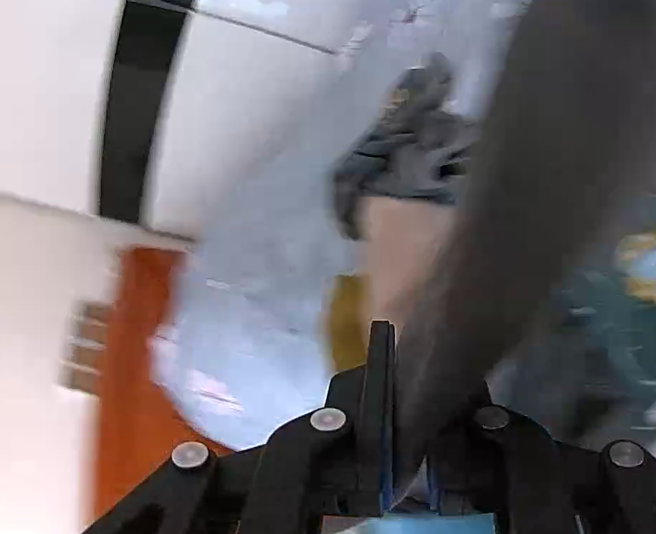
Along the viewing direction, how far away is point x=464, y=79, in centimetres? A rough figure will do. 57
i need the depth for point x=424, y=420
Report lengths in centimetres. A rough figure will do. 8
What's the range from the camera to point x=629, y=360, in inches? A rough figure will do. 13
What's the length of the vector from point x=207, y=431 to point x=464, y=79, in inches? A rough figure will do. 47
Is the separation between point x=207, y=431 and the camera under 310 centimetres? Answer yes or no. yes
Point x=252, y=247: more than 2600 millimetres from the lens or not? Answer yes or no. no
